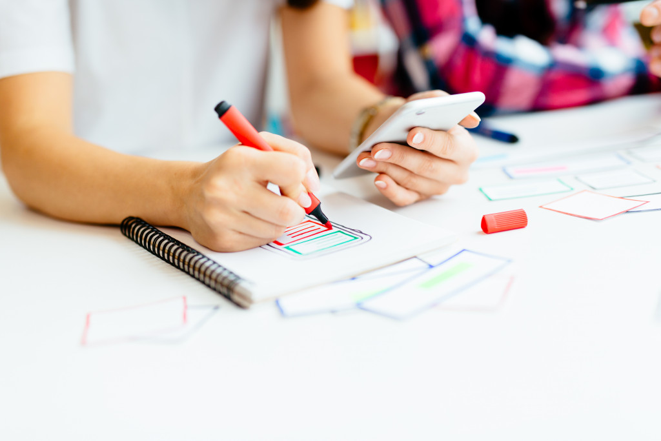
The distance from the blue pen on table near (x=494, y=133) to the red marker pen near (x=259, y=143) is fifteen inches.
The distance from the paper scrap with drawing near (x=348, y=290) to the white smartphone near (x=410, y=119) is six inches.
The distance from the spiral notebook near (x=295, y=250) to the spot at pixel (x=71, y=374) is seven inches.
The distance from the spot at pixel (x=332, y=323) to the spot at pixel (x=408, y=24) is twenty-five inches.
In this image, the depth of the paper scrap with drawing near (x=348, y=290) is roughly eighteen inches.
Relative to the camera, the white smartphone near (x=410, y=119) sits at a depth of twenty inches.
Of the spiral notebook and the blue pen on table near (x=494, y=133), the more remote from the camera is the blue pen on table.
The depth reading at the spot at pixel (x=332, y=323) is seventeen inches.
